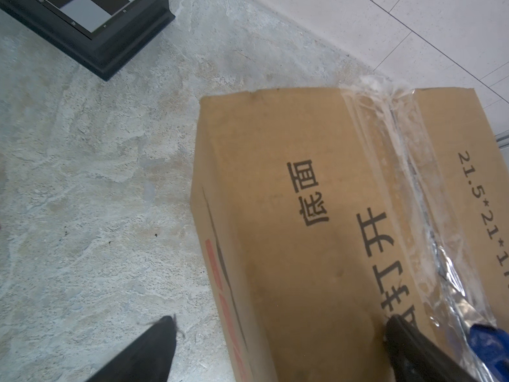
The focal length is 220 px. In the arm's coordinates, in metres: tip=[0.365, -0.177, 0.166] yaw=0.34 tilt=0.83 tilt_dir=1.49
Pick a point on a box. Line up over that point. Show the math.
Box: at (310, 210)
Where the gripper would land: (278, 327)
Gap right in the picture: about 0.004 m
Gap up in the picture: about 0.045 m
Picture right, in the arm's axes = (cos(yaw), sin(yaw)) = (cos(0.34), sin(0.34)) = (0.943, 0.333)
Picture up, in the arm's axes = (-sin(yaw), cos(yaw)) = (-0.333, 0.943)
Move = gap right * picture right + gap up * picture up = 0.004 * (0.943, 0.333) + 0.045 * (-0.333, 0.943) = (-0.011, 0.044) m
New position = tip + move = (0.365, -0.177) + (-0.011, 0.044) = (0.354, -0.133) m
Length of the move = sqrt((-0.011)^2 + 0.044^2) = 0.045 m
Lined up to begin with (within 0.02 m)? 0.045 >= 0.02, so no
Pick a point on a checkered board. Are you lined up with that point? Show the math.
Checkered board: at (88, 12)
Where the gripper would land: (278, 327)
Gap right in the picture: about -0.142 m
Gap up in the picture: about 0.241 m
Picture right, in the arm's axes = (cos(yaw), sin(yaw)) = (cos(0.34), sin(0.34)) = (0.943, 0.333)
Picture up, in the arm's axes = (-sin(yaw), cos(yaw)) = (-0.333, 0.943)
Move = gap right * picture right + gap up * picture up = -0.142 * (0.943, 0.333) + 0.241 * (-0.333, 0.943) = (-0.214, 0.180) m
New position = tip + move = (0.365, -0.177) + (-0.214, 0.180) = (0.151, 0.003) m
Length of the move = sqrt((-0.214)^2 + 0.180^2) = 0.280 m
Lined up (within 0.02 m)? 0.280 >= 0.02, so no
